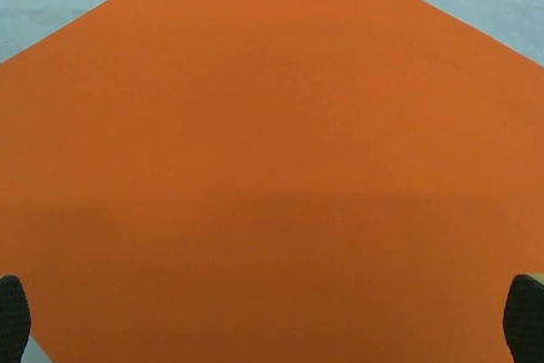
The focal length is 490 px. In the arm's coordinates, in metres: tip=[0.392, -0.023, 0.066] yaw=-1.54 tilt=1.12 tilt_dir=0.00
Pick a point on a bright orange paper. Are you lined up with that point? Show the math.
Bright orange paper: at (265, 185)
Where the gripper would land if it went straight down: (252, 360)
Offset right in the picture ≈ 0.004 m
Offset up in the picture ≈ 0.053 m
Picture right, in the arm's axes = (cos(yaw), sin(yaw)) = (cos(-1.54), sin(-1.54)) = (0.031, -1.000)
Picture up, in the arm's axes = (-sin(yaw), cos(yaw)) = (1.000, 0.031)
Move = offset right * picture right + offset up * picture up = 0.004 * (0.031, -1.000) + 0.053 * (1.000, 0.031) = (0.053, -0.002) m
Target = tip + move = (0.392, -0.023) + (0.053, -0.002) = (0.445, -0.025) m
Length of the move = sqrt(0.053^2 + (-0.002)^2) = 0.053 m
Lined up (within 0.02 m)? 0.053 >= 0.02, so no
